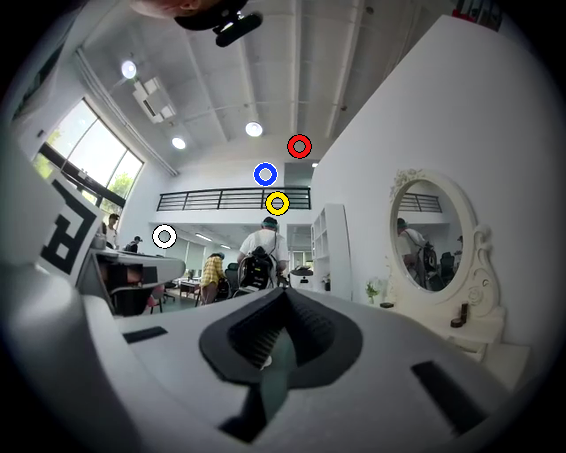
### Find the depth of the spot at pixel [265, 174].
Around 4.9 m.

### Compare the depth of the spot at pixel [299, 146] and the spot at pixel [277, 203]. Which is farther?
The spot at pixel [299, 146].

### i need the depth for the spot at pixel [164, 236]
Around 4.9 m.

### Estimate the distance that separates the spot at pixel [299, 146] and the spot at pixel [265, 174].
Around 1.9 m.

